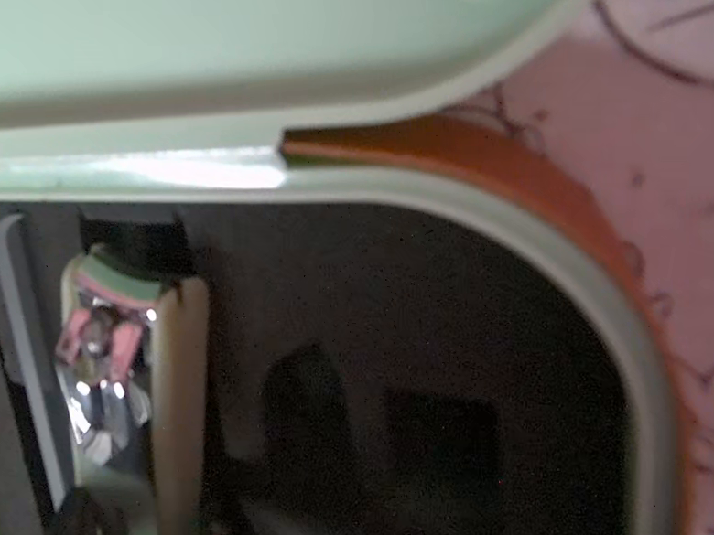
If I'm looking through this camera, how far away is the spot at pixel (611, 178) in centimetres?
~8.0 cm
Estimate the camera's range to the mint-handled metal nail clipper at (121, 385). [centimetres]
~7.9 cm
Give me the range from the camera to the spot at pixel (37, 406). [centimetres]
~9.4 cm
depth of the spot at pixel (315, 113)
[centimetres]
~6.4 cm
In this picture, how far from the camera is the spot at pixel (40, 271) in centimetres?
~8.2 cm
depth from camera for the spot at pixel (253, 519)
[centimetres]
~9.4 cm
